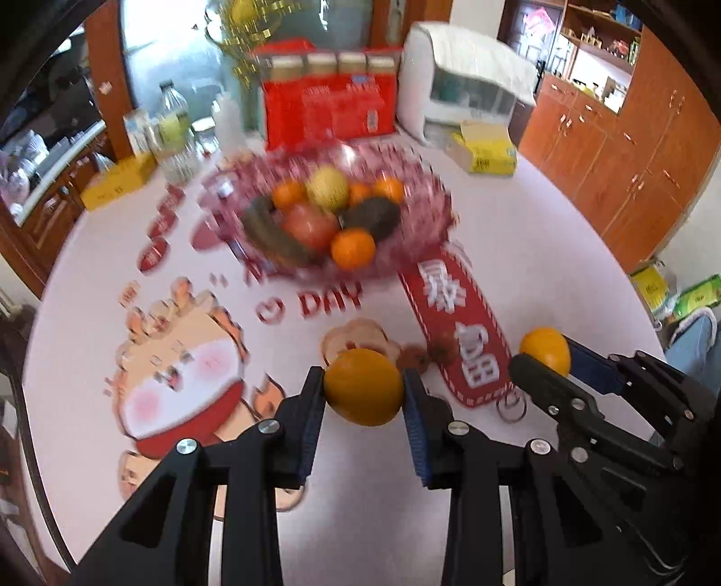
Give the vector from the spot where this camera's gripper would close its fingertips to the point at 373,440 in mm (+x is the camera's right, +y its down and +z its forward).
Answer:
(13, 83, 92)

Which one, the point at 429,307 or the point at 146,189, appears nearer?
the point at 429,307

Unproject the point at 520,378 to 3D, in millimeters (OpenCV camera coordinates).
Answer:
(83, 38, 121)

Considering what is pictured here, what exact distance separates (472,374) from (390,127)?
0.542 meters

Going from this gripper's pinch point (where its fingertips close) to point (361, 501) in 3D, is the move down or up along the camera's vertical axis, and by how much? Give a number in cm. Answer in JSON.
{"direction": "down", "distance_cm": 13.0}

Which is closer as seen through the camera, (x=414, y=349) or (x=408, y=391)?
(x=408, y=391)

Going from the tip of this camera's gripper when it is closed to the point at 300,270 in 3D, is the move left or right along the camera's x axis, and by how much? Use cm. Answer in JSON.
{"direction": "left", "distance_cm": 5.2}

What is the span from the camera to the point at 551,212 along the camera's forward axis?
0.456 meters

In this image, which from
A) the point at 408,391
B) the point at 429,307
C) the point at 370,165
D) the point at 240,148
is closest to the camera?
the point at 408,391

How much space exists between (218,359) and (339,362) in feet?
0.641

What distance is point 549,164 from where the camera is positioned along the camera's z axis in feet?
5.019

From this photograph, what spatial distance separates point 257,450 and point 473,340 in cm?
26.6

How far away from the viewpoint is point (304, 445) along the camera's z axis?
0.075 metres

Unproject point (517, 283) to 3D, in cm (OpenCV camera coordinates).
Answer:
(21.7, -3.1, 33.5)

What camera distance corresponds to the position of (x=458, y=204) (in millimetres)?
417

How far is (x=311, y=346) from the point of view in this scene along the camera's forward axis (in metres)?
0.266

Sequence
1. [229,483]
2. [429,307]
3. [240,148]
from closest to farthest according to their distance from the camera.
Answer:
[229,483] → [429,307] → [240,148]

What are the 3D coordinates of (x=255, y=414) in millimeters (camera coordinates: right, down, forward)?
(-94, 98, 225)

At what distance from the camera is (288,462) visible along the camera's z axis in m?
0.067

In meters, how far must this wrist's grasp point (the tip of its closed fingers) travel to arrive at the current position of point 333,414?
0.121

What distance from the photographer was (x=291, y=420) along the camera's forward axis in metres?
0.083

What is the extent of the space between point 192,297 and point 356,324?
0.195 m

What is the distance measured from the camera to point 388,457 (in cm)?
21.4

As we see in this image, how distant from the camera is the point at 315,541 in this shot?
6.58 inches

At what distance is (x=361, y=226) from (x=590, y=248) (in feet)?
1.595

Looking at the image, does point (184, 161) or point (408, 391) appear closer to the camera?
point (408, 391)

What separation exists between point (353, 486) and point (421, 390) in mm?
158
